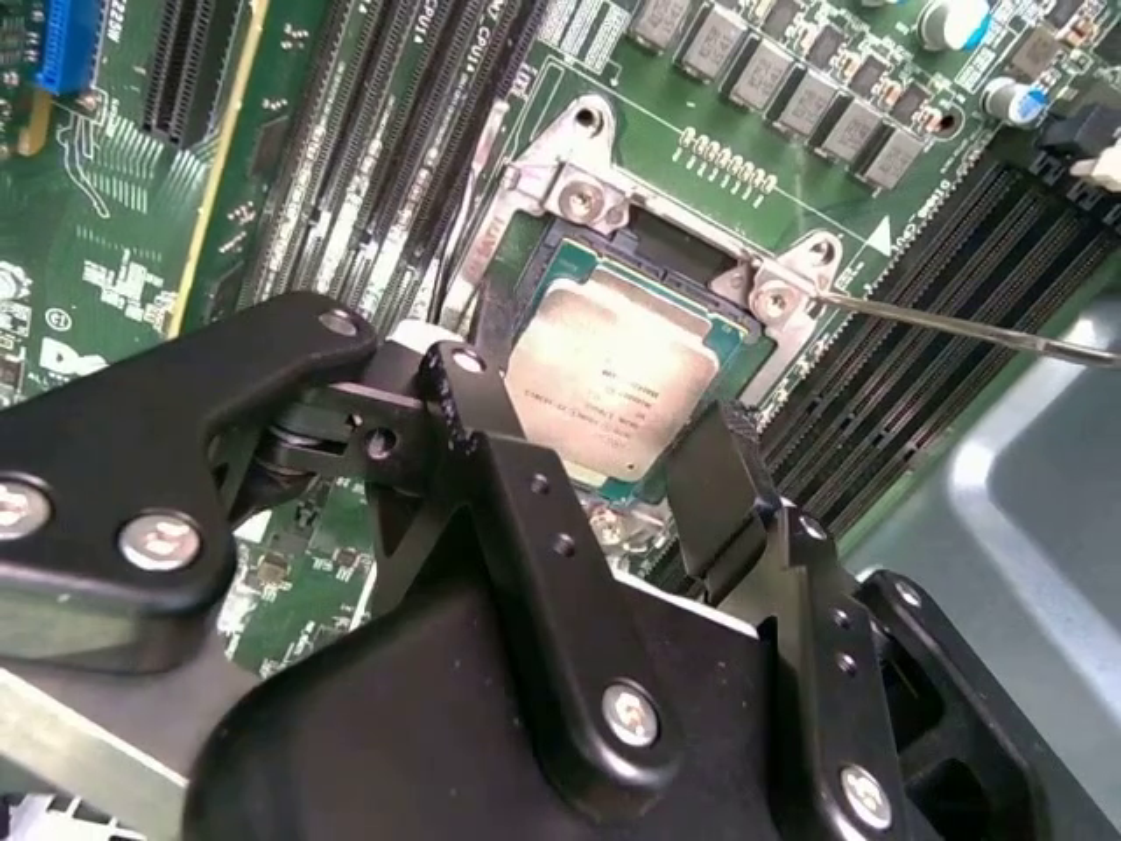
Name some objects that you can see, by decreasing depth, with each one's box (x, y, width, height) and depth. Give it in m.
1. black memory slot: [639, 541, 65, 58]; 0.193 m
2. black memory slot: [764, 159, 350, 374]; 0.145 m
3. green motherboard: [0, 0, 1121, 673]; 0.133 m
4. metal CPU socket bracket: [448, 95, 395, 310]; 0.131 m
5. black memory slot: [294, 0, 160, 287]; 0.128 m
6. black memory slot: [340, 0, 147, 307]; 0.126 m
7. black memory slot: [238, 0, 123, 307]; 0.125 m
8. black memory slot: [273, 0, 112, 294]; 0.125 m
9. cylindrical capacitor: [983, 77, 66, 51]; 0.125 m
10. black memory slot: [382, 0, 166, 322]; 0.122 m
11. blue connector: [37, 0, 65, 95]; 0.114 m
12. thin metal lever: [813, 289, 308, 81]; 0.104 m

